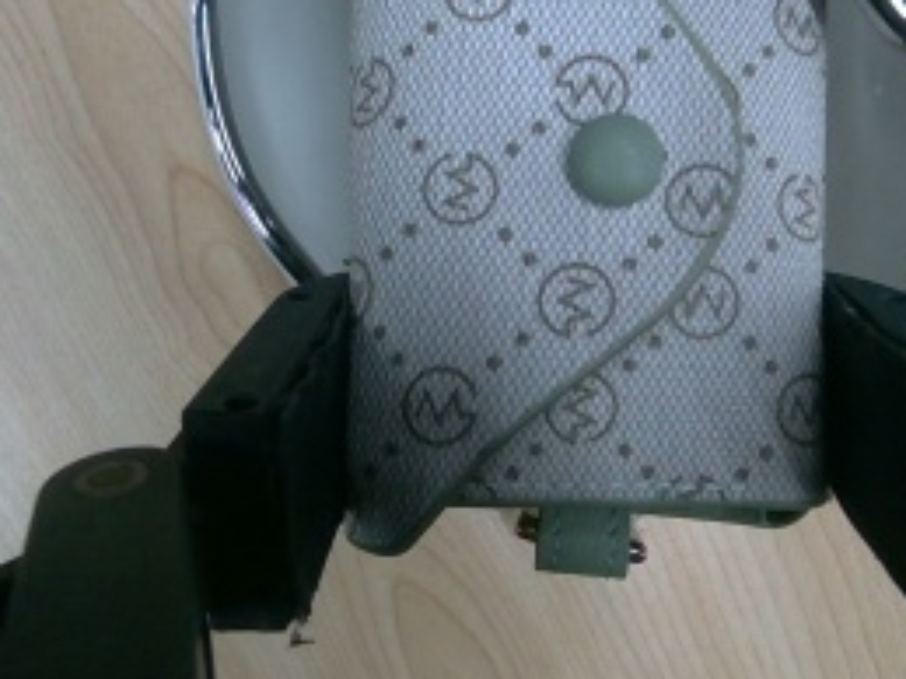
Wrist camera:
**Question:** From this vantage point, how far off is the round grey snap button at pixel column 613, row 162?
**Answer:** 7.7 centimeters

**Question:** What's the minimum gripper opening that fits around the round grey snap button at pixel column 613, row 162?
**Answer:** 1.0 centimeters

